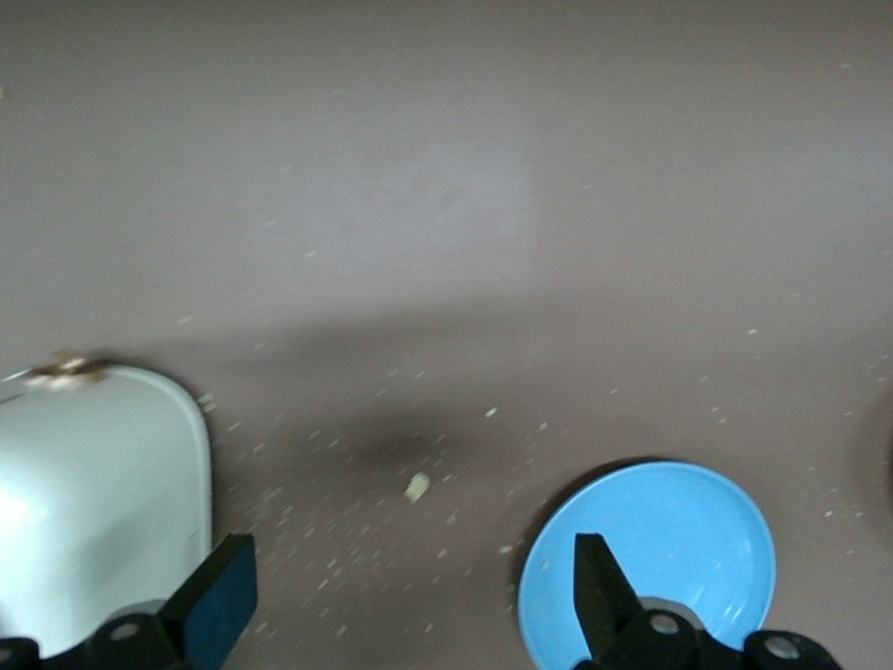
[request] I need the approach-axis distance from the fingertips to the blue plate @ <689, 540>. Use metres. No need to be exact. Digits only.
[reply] 0.24
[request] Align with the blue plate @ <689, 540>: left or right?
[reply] right
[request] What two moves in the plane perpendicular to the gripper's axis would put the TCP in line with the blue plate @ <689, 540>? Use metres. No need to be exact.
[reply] right: 0.19, down: 0.11
